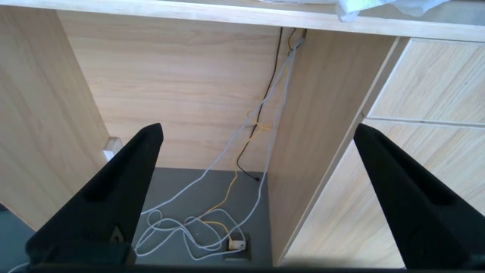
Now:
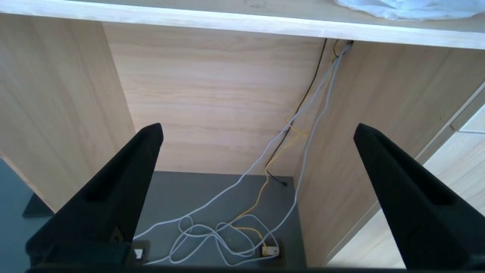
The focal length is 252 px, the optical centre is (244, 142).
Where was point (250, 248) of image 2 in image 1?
[216, 242]
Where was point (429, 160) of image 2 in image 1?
[347, 149]
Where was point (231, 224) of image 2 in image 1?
[200, 218]
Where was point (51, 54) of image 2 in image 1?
out of view
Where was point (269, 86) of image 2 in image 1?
[231, 80]
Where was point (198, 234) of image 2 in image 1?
[166, 228]
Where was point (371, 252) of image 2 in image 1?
[324, 246]
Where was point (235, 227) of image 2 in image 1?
[203, 221]
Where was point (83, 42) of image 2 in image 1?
[34, 33]
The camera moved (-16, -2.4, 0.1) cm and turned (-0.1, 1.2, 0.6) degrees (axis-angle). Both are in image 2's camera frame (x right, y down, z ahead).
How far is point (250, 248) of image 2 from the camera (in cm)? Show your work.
In image 1: (216, 242)
Lens distortion: small
Without the rotation = (216, 242) rotated by (0.1, -1.2, -0.6) degrees = (212, 242)
Shift in x = 212 - 250 = -38 px
Pixels from centre = 212 - 244 = -32 px
Depth = (focal length * move right - pixels from centre * move ahead) / shift = (252 * (-16) - (-32) * 0.1) / (-38) = (-4032 - (-3.2)) / (-38) = -4028.8 / (-38) = 106.0 cm
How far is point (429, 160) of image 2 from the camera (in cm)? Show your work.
In image 1: (347, 149)
Lens distortion: small
Without the rotation = (347, 149) rotated by (0.1, -1.2, -0.6) degrees = (341, 147)
Shift in x = 341 - 429 = -88 px
Pixels from centre = 341 - 244 = 97 px
Depth = (focal length * move right - pixels from centre * move ahead) / shift = (252 * (-16) - 97 * 0.1) / (-88) = (-4032 - 9.7) / (-88) = -4041.7 / (-88) = 45.9 cm
